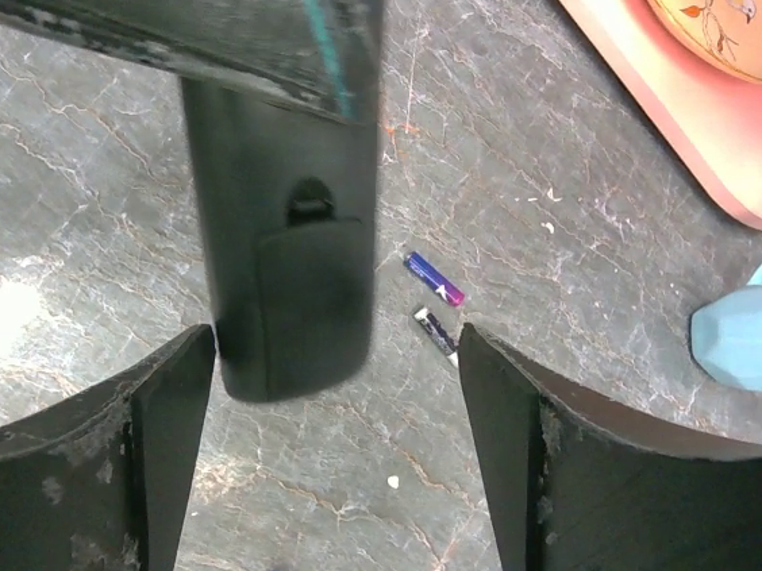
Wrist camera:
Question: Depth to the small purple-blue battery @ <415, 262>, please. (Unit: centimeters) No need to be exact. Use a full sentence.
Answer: The range from the camera to the small purple-blue battery @ <415, 262> is 32 centimetres.

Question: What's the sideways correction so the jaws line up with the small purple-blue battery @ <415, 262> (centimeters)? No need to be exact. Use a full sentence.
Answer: The side offset from the fingertips to the small purple-blue battery @ <415, 262> works out to 5 centimetres to the right.

